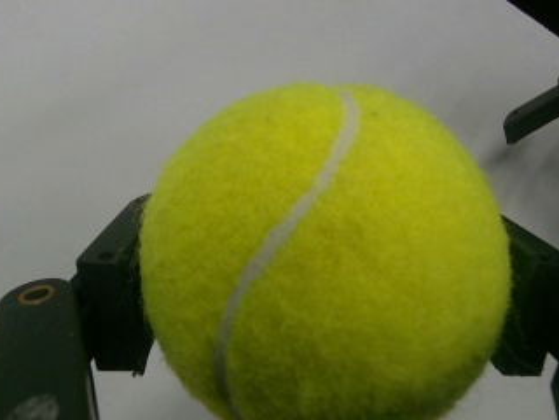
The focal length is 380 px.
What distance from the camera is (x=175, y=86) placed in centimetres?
25.0

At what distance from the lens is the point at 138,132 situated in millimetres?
228

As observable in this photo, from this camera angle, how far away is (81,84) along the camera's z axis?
231 millimetres

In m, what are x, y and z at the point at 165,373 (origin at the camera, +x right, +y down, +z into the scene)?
(-0.055, 0.078, 0.178)

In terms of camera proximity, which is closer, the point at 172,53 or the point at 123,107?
the point at 123,107

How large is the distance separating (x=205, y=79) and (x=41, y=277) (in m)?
0.160

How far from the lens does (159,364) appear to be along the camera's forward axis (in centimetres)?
17.8

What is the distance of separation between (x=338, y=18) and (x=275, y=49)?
0.245 feet

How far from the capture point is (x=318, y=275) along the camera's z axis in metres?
0.040

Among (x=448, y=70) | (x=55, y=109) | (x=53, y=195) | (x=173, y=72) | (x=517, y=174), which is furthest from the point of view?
(x=448, y=70)

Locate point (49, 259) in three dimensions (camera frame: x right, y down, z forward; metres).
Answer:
(-0.116, 0.025, 0.185)

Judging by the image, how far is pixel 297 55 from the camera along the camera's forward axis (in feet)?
0.956

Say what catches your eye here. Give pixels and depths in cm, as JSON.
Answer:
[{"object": "ball", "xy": [329, 254], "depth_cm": 4.0}]

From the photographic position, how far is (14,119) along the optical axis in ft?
0.690

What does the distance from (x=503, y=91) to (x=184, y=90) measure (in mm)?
275

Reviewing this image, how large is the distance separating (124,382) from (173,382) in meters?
0.022

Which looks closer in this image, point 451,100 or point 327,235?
point 327,235

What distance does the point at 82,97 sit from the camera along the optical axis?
0.748 ft
